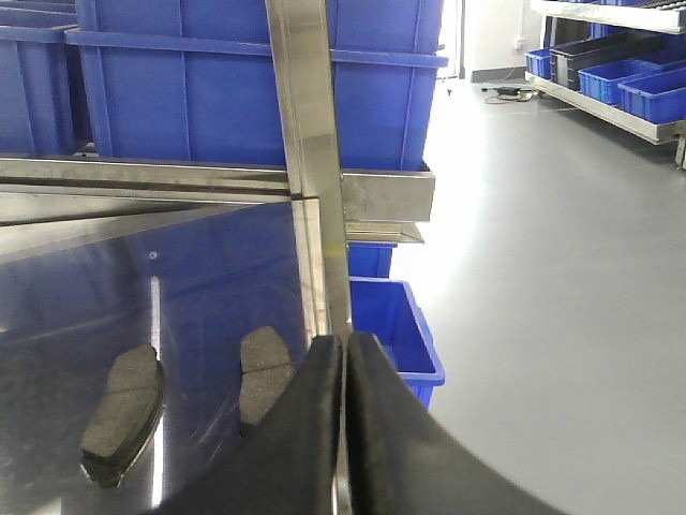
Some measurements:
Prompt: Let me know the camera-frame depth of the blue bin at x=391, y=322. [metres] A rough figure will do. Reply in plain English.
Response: Measured from the camera, the blue bin at x=391, y=322 is 1.5 meters away.

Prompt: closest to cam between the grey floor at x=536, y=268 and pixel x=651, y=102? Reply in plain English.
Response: In the depth comparison of the grey floor at x=536, y=268 and pixel x=651, y=102, the closer one is the grey floor at x=536, y=268.

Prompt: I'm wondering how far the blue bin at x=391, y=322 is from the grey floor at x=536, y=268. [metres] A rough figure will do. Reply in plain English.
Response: The Euclidean distance from the grey floor at x=536, y=268 to the blue bin at x=391, y=322 measures 1.0 meters.

